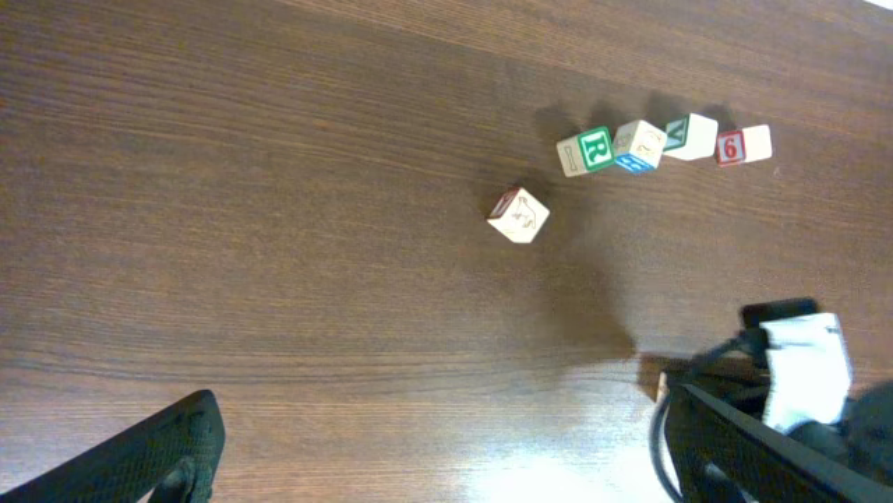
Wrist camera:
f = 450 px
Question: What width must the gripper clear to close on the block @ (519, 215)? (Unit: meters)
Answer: 0.036 meters

